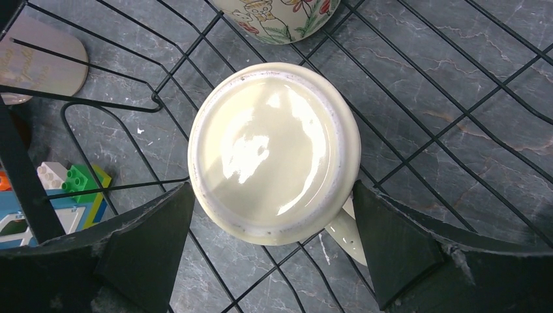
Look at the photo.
Query: If the green toy block located at column 79, row 182 and the cream ceramic mug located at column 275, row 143 were towed in a line straight toward the camera, would the green toy block located at column 79, row 182 be in front?
Result: no
Query: Working right-to-left across the frame, which of the green toy block located at column 79, row 182 and the cream ceramic mug gets handled last, the green toy block located at column 79, row 182 or the cream ceramic mug?
Result: the green toy block
Query: If the green toy block located at column 79, row 182 slides left in the image, does the sideways gap between it and the cream ceramic mug get smaller?
Result: no
Query: A robot must reject the incorrect claim about distance to the camera. Which does it reject: the cream ceramic mug is nearer or the green toy block located at column 79, row 182 is nearer?
Result: the green toy block is nearer
